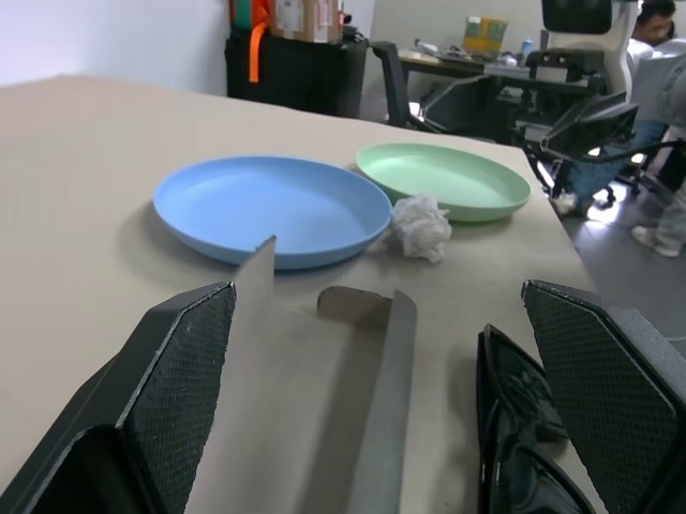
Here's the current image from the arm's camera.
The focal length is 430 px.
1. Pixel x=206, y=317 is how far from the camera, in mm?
84 mm
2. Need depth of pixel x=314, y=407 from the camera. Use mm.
194 mm
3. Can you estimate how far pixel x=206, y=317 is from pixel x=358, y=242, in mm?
213 mm
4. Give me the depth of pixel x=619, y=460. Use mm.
67 mm
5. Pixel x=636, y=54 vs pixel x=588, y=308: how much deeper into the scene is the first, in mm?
199 mm
